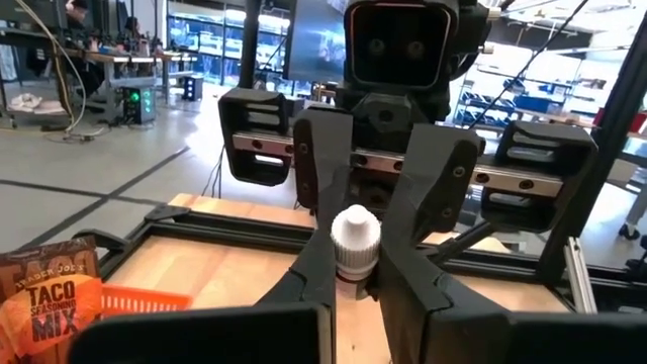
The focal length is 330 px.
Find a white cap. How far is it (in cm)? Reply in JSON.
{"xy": [356, 231], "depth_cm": 8.9}
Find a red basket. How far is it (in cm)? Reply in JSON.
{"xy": [124, 299], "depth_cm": 34.9}
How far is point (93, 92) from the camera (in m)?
3.868
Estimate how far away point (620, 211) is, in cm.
384.9
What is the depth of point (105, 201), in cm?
230.4
